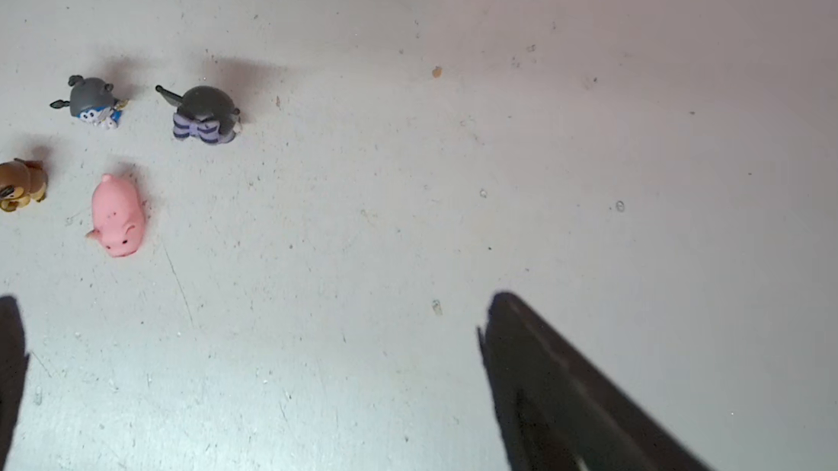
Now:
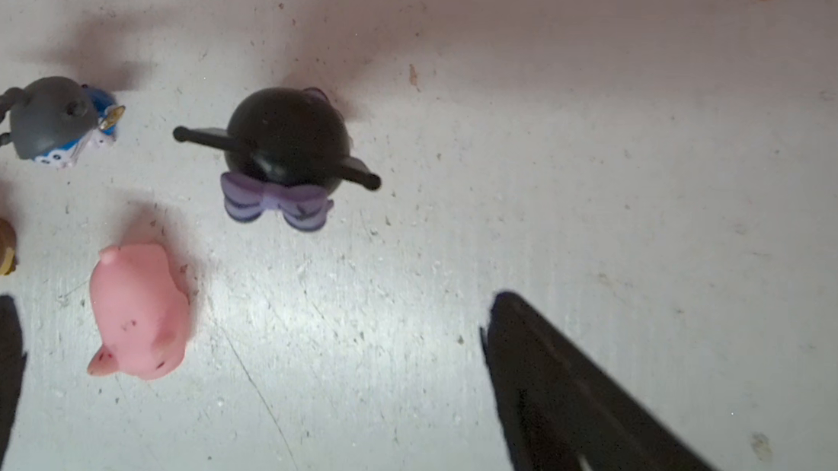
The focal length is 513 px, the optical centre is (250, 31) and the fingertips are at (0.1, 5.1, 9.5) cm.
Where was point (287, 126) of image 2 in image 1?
[210, 96]
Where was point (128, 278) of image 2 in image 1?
[115, 189]
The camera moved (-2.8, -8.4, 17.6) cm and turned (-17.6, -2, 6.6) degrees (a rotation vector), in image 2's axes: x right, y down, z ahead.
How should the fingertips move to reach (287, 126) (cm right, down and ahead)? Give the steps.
In image 1: (210, 96)
Lens distortion: small
With the camera's turn undone = (210, 96) rotated by (17.6, 2, -6.6) degrees = (226, -59)
Parallax in y = -59 - 126 = -185 px
Pixels from centre = -59 - 31 = -90 px
Depth = (focal length * move down - pixels from centre * move ahead) / parallax = (513 * (-8.4) - (-90) * 17.6) / (-185) = (-4309.2 - (-1584)) / (-185) = -2725.2 / (-185) = 14.7 cm
Right of the camera = (x - centre x) * depth / focal length = (287 - 250) * 14.7 / 513 = 1.1 cm
Down from the camera = (y - centre y) * depth / focal length = (126 - 31) * 14.7 / 513 = 2.7 cm
From the fingertips = (right, down, depth) - fingertips = (1.1, 2.7, 14.7) - (0.1, 5.1, 9.5) = (1.0, -2.4, 5.2) cm
Would the fingertips close on that exact spot? no
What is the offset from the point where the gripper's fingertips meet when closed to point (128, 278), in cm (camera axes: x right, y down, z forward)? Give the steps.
In image 1: (115, 189)
Lens distortion: small
With the camera's turn undone = (115, 189) rotated by (17.6, 2, -6.6) degrees = (149, 39)
Parallax in y = 39 - 278 = -239 px
Pixels from centre = 39 - 31 = 8 px
Depth = (focal length * move down - pixels from centre * move ahead) / parallax = (513 * (-8.4) - 8 * 17.6) / (-239) = (-4309.2 - 140.8) / (-239) = -4450 / (-239) = 18.6 cm
Right of the camera ≈ -4.4 cm
Down from the camera ≈ 8.4 cm
From the fingertips = (right, down, depth) - fingertips = (-4.4, 8.4, 18.6) - (0.1, 5.1, 9.5) = (-4.5, 3.3, 9.1) cm
Would the fingertips close on that exact spot? no
